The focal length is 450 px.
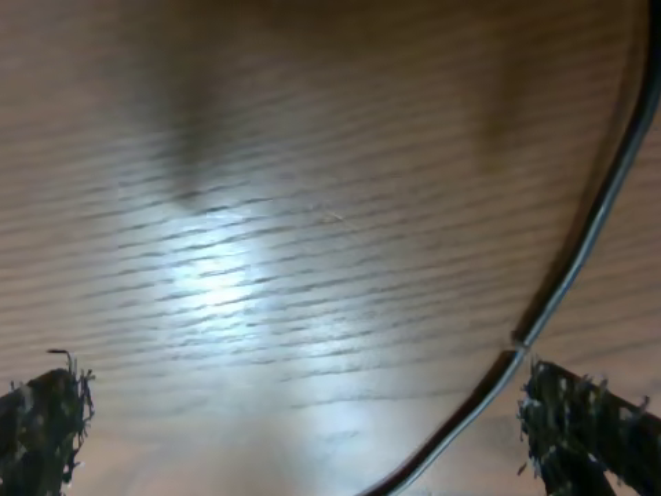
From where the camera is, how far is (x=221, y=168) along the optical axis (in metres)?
0.123

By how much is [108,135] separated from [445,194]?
0.314 feet

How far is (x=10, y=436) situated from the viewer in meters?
0.071

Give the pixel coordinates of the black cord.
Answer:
[599, 207]

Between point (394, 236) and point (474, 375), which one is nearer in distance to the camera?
point (394, 236)

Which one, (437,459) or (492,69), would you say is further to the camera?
(437,459)

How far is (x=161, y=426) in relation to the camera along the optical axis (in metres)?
0.171

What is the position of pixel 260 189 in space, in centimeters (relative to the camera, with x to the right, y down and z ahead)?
(-2.0, -1.7, 12.7)

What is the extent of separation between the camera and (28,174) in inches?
4.75

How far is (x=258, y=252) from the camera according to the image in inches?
5.37

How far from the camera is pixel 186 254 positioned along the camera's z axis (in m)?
0.135

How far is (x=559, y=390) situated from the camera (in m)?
0.081

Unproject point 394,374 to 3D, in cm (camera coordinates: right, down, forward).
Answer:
(2.2, 4.5, 16.2)

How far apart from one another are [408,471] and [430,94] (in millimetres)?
149

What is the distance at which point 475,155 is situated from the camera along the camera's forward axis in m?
0.125

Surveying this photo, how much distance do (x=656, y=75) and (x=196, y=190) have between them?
0.121 meters

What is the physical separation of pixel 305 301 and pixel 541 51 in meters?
0.094

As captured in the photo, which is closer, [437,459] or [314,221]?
[314,221]
